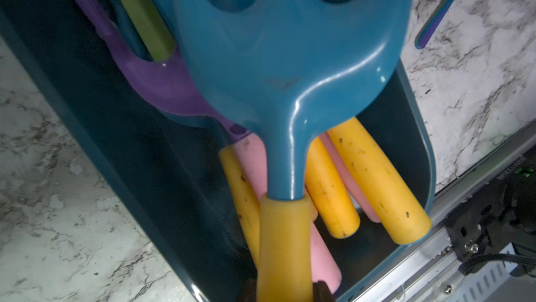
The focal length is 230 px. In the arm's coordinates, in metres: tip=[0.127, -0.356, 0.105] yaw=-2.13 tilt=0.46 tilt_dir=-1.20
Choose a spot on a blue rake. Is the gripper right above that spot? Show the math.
Blue rake: pixel (286, 60)
Spot straight below the gripper: (248, 215)
Gap right in the picture ≈ -0.004 m
Gap up in the picture ≈ 0.080 m
Picture right, in the arm's axes = (cos(yaw), sin(yaw)) = (cos(-2.13), sin(-2.13)) = (-0.531, -0.848)
Picture up, in the arm's axes = (-sin(yaw), cos(yaw)) = (0.848, -0.531)
Move = gap right × picture right + gap up × picture up = -0.004 × (-0.531, -0.848) + 0.080 × (0.848, -0.531) = (0.070, -0.039) m
Target = tip + move = (0.127, -0.356) + (0.070, -0.039) = (0.197, -0.395) m
Length of the move = √(0.070² + (-0.039)²) = 0.080 m
Lined up (within 0.02 m)? 0.080 ≥ 0.02, so no
